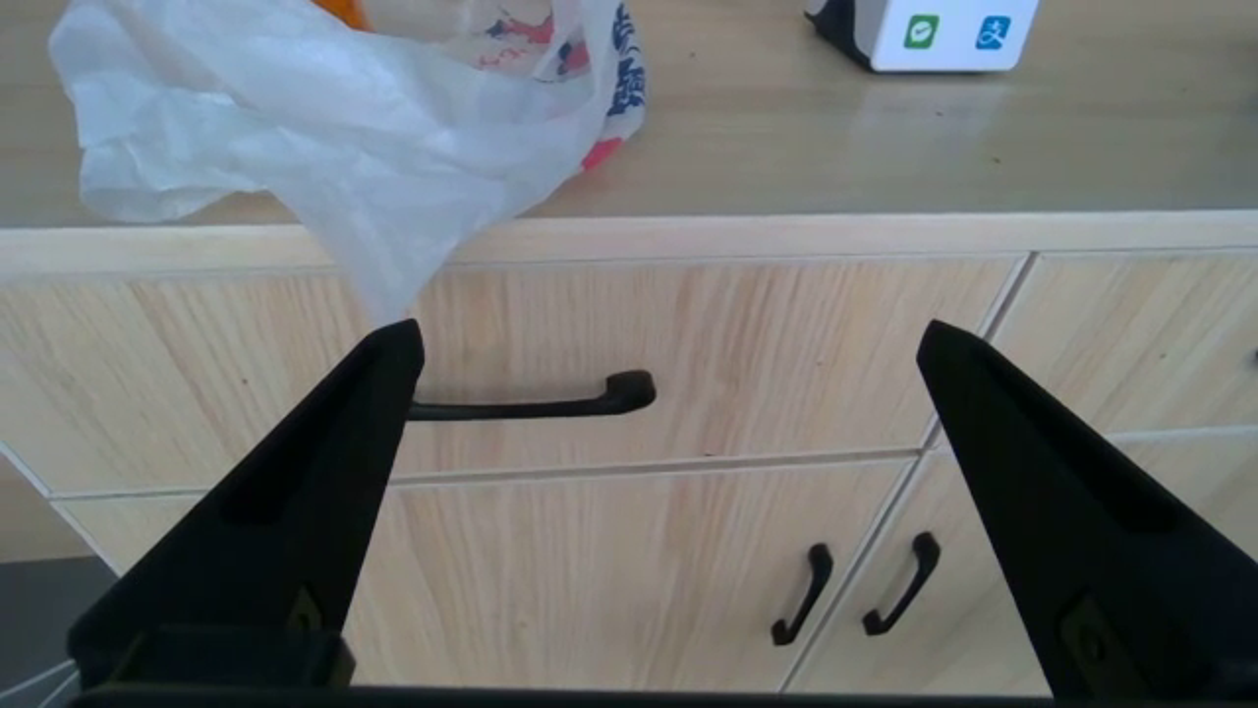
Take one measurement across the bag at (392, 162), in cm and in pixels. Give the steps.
Real size ≈ 15.1 cm
Opposite edges: (83, 162), (596, 162)
Size in pixels = 596 - 83 = 513 px
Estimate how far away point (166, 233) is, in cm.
20.7
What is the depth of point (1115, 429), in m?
0.353
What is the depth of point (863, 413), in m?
0.311
